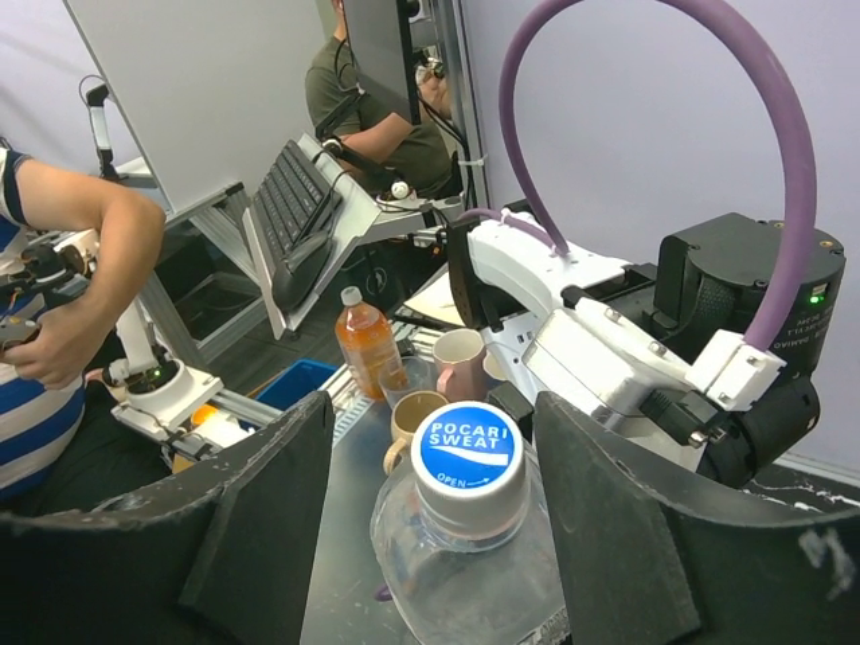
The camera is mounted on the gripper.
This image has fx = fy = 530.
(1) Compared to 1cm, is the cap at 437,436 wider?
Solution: yep
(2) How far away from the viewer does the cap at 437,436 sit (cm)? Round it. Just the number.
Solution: 14
